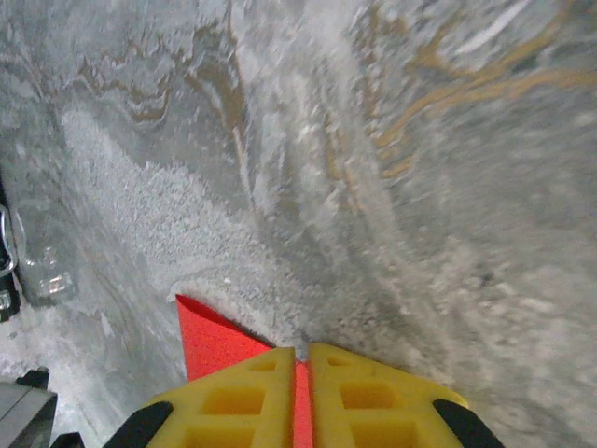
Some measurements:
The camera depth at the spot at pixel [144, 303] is 17.6 cm.
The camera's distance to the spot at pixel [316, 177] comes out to 8.1 cm.
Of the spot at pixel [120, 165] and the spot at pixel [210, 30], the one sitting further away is the spot at pixel [120, 165].
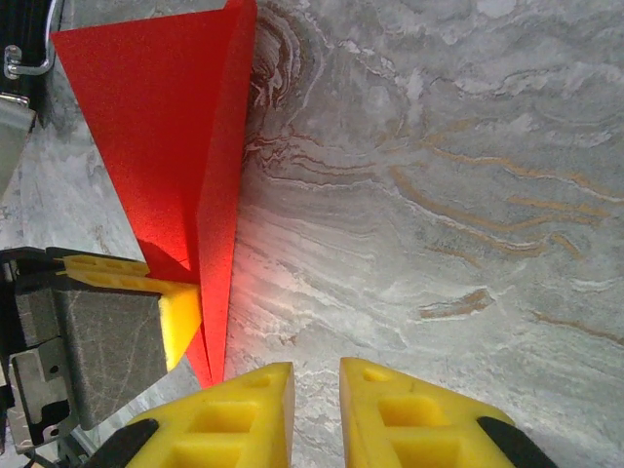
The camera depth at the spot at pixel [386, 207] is 13.3 cm.
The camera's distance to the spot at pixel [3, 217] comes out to 57.7 cm.
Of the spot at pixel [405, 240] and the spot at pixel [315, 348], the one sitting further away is the spot at pixel [315, 348].
